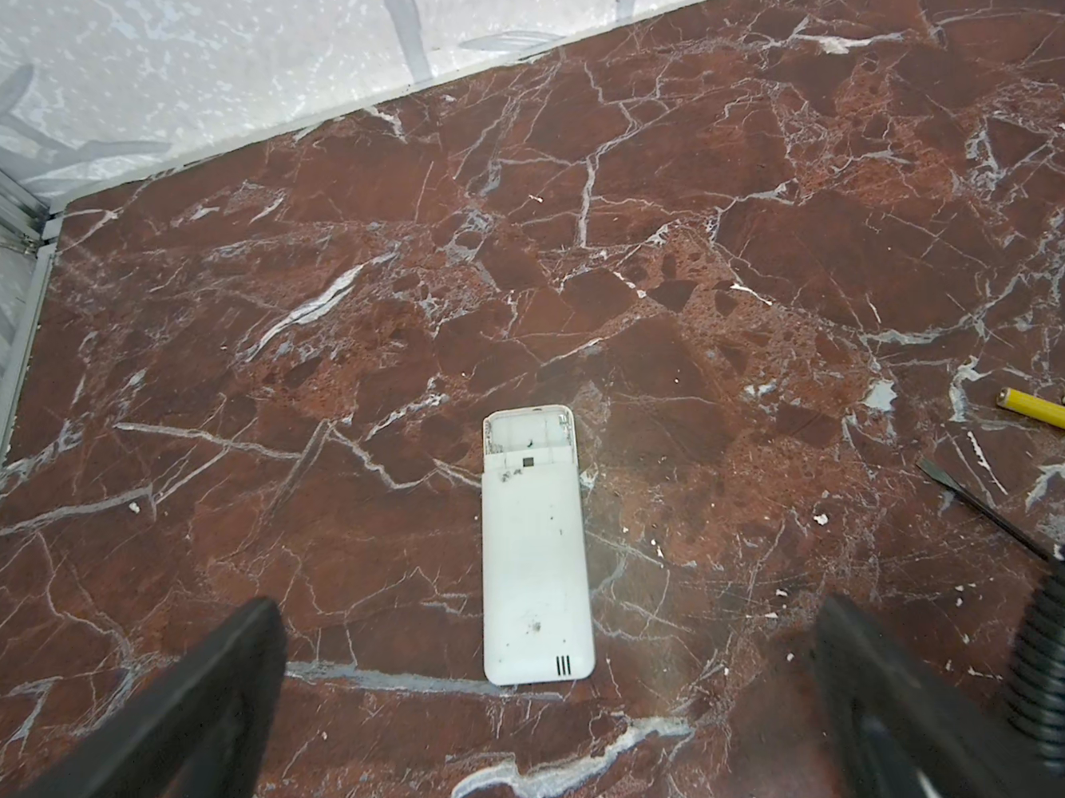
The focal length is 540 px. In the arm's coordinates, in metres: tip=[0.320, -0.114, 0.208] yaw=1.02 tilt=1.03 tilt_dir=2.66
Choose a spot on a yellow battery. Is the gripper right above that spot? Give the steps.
Yellow battery: at (1022, 402)
Going straight down, the gripper lands at: (590, 665)
Gap right in the image ≈ 0.237 m
Gap up in the image ≈ 0.111 m
Image right, in the arm's axes = (cos(yaw), sin(yaw)) = (cos(1.02), sin(1.02)) = (0.523, 0.852)
Image up, in the arm's axes = (-sin(yaw), cos(yaw)) = (-0.852, 0.523)
Move = gap right * image right + gap up * image up = 0.237 * (0.523, 0.852) + 0.111 * (-0.852, 0.523) = (0.029, 0.260) m
Target = tip + move = (0.320, -0.114) + (0.029, 0.260) = (0.349, 0.146) m
Distance to move = sqrt(0.029^2 + 0.260^2) = 0.262 m
Lined up (within 0.02 m)? 0.262 >= 0.02, so no
